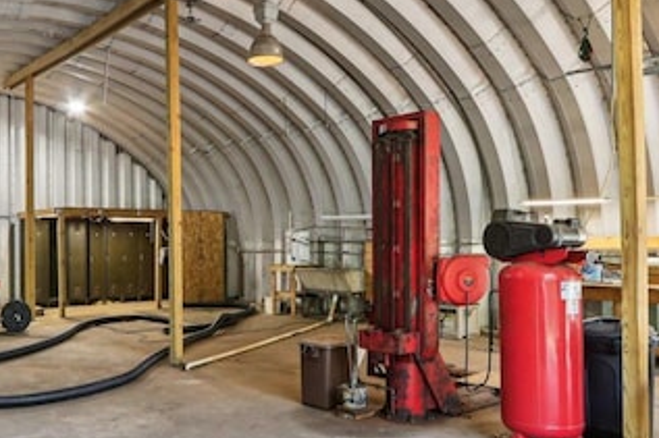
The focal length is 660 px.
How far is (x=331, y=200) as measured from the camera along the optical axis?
12.0 metres

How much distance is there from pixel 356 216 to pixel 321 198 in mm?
1163

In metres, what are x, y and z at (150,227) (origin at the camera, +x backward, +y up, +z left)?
(-14.22, -0.18, 3.99)

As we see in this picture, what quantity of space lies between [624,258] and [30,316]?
875 cm

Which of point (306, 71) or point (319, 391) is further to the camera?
point (306, 71)

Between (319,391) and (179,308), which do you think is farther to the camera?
(179,308)

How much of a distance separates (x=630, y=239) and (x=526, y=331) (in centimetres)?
79

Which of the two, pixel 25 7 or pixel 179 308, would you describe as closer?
pixel 179 308

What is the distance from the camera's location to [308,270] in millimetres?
7881

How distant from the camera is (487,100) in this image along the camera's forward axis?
30.3ft

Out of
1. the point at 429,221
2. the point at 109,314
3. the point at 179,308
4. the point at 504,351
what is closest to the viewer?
the point at 504,351

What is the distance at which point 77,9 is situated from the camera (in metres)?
9.09

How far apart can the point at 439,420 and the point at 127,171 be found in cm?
1209

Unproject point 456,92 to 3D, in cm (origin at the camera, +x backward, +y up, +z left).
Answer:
(-925, 168, -162)

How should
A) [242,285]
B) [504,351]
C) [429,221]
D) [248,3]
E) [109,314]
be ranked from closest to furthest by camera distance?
[504,351] → [429,221] → [248,3] → [109,314] → [242,285]

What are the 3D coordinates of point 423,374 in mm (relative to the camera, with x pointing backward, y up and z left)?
(-5358, -1224, -699)

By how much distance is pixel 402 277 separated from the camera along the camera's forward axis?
17.5 feet

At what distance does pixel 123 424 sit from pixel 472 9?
19.7 ft

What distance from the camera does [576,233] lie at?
461 centimetres

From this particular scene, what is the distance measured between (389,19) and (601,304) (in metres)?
4.71

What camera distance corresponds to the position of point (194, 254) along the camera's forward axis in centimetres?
1391

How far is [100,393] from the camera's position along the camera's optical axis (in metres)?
5.90

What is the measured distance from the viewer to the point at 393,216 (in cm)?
548
